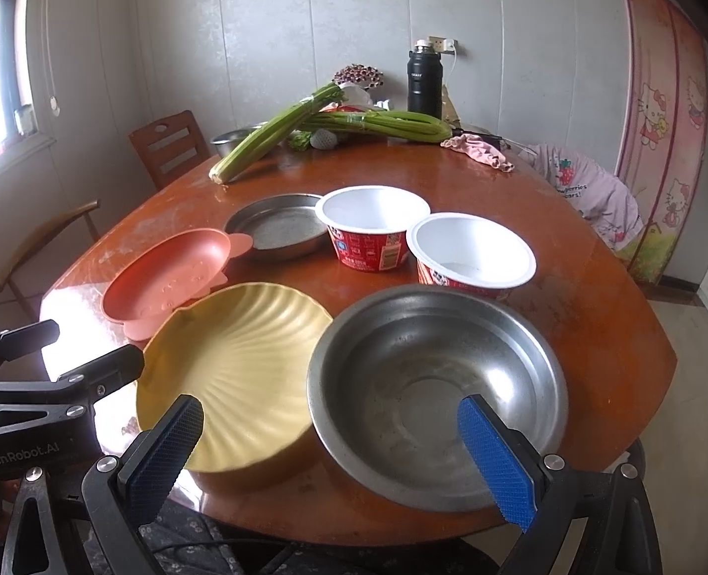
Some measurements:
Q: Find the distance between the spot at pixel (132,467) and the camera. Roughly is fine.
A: ~55 millimetres
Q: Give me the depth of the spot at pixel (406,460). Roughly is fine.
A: ~151 millimetres
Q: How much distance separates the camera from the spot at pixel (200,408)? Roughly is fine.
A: ~99 millimetres
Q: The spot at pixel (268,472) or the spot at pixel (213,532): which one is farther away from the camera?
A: the spot at pixel (213,532)
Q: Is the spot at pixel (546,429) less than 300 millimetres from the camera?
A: yes
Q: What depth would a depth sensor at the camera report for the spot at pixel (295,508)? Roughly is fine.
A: ~133 millimetres
